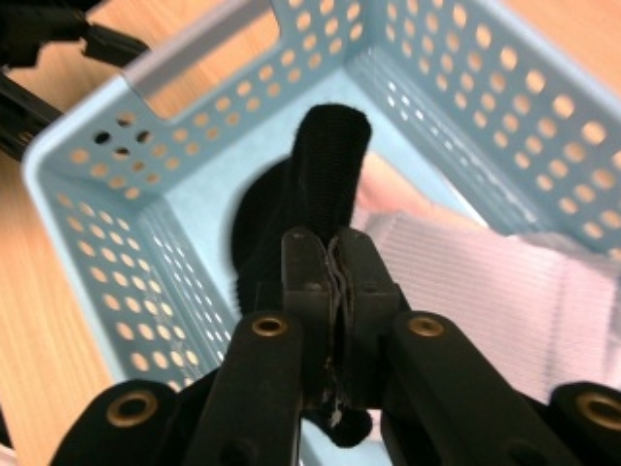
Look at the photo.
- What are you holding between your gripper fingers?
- A piece of black ribbed fabric
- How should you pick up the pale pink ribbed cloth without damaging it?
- Pinch a loose fold gently and lift slowly so it doesn't snag or stretch.
- Can you tell me whether the spot at [206, 307] or the basket at [546, 107] is closer to the camera? Reply in plain English.
- Depth-wise, of the spot at [206, 307] and the basket at [546, 107], the nearer is the basket at [546, 107].
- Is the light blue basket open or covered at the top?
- The basket is open at the top, with its contents in view.
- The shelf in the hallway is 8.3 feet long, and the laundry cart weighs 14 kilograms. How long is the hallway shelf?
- 8.3 feet
- Work out how far the spot at [462, 22] is from the camera's viewpoint. Reply in plain English.
- The camera is separated from the spot at [462, 22] by 0.189 meters.
- What distance separates the spot at [462, 22] from the basket at [546, 107]? Reply in plain English.
- The vector from the spot at [462, 22] to the basket at [546, 107] has a length of 0.052 meters.
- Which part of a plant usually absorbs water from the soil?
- The roots
